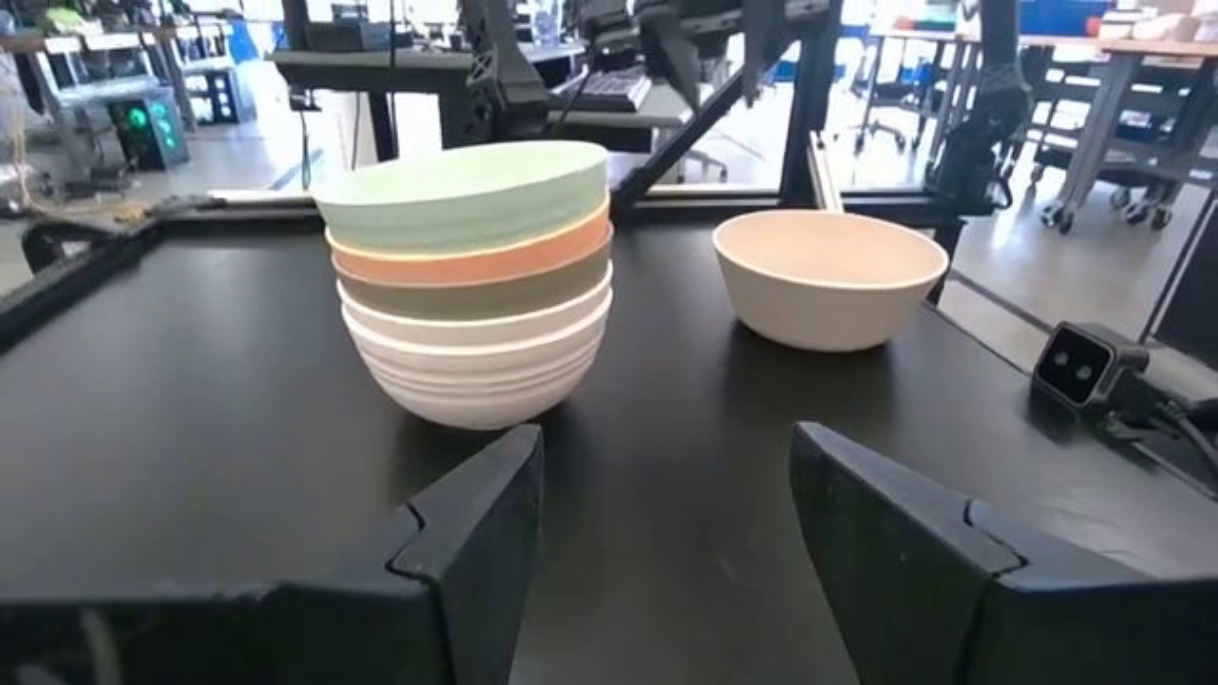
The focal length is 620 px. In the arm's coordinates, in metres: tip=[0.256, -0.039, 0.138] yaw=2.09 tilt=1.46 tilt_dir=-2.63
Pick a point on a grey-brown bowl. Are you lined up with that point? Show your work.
Grey-brown bowl: pixel (484, 301)
Where the gripper would land, going straight down: below the picture
Gap right in the picture: about -0.072 m
Gap up in the picture: about 0.186 m
Picture right, in the arm's axes = (cos(yaw), sin(yaw)) = (cos(2.09), sin(2.09)) = (-0.496, 0.868)
Picture up, in the arm's axes = (-sin(yaw), cos(yaw)) = (-0.868, -0.496)
Move = gap right * picture right + gap up * picture up = -0.072 * (-0.496, 0.868) + 0.186 * (-0.868, -0.496) = (-0.126, -0.155) m
Target = tip + move = (0.256, -0.039) + (-0.126, -0.155) = (0.130, -0.194) m
Length of the move = sqrt((-0.126)^2 + (-0.155)^2) = 0.200 m
Lined up (within 0.02 m)? 0.200 >= 0.02, so no
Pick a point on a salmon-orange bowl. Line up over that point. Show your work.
Salmon-orange bowl: pixel (484, 257)
Where the gripper would land, going straight down: below the picture
Gap right in the picture: about -0.071 m
Gap up in the picture: about 0.184 m
Picture right, in the arm's axes = (cos(yaw), sin(yaw)) = (cos(2.09), sin(2.09)) = (-0.496, 0.868)
Picture up, in the arm's axes = (-sin(yaw), cos(yaw)) = (-0.868, -0.496)
Move = gap right * picture right + gap up * picture up = -0.071 * (-0.496, 0.868) + 0.184 * (-0.868, -0.496) = (-0.124, -0.153) m
Target = tip + move = (0.256, -0.039) + (-0.124, -0.153) = (0.132, -0.192) m
Length of the move = sqrt((-0.124)^2 + (-0.153)^2) = 0.197 m
Already lined up (within 0.02 m)? 0.197 >= 0.02, so no
